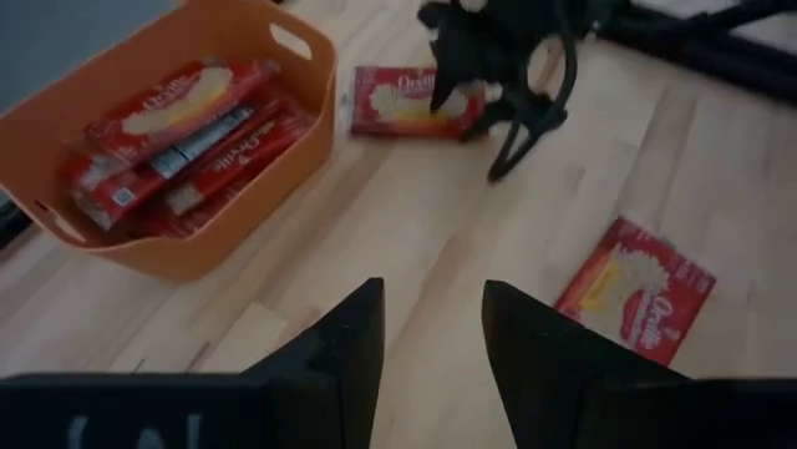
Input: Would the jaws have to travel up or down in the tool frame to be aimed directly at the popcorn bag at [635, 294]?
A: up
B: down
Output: B
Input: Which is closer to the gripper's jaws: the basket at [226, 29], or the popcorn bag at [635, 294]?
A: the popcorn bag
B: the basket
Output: A
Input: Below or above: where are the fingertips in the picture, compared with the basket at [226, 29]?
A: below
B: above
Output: A
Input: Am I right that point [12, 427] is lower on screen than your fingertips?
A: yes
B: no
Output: A
